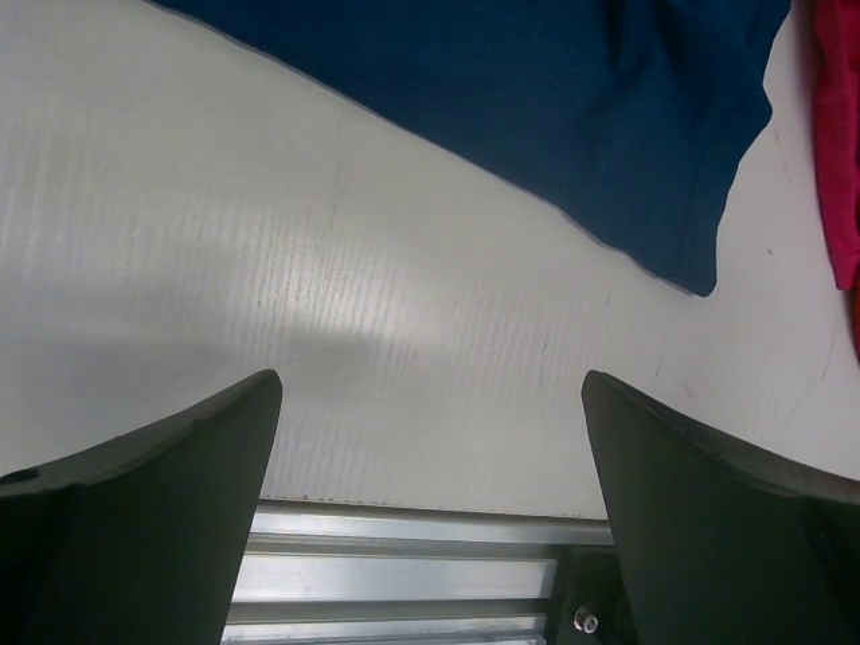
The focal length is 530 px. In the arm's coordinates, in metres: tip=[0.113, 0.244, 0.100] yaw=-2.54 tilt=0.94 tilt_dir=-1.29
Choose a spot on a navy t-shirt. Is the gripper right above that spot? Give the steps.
Navy t-shirt: pixel (620, 108)
Spot straight below the gripper: (349, 367)
Error right in the picture ≈ 0.141 m
Error up in the picture ≈ 0.131 m
Picture right, in the arm's axes = (cos(yaw), sin(yaw)) = (cos(-2.54), sin(-2.54)) = (-0.824, -0.566)
Picture up, in the arm's axes = (-sin(yaw), cos(yaw)) = (0.566, -0.824)
Move = error right × picture right + error up × picture up = 0.141 × (-0.824, -0.566) + 0.131 × (0.566, -0.824) = (-0.042, -0.188) m
Goal = tip + move = (0.113, 0.244) + (-0.042, -0.188) = (0.071, 0.056) m
Length of the move = √((-0.042)² + (-0.188)²) = 0.193 m
Lined up (within 0.02 m)? 0.193 ≥ 0.02, so no
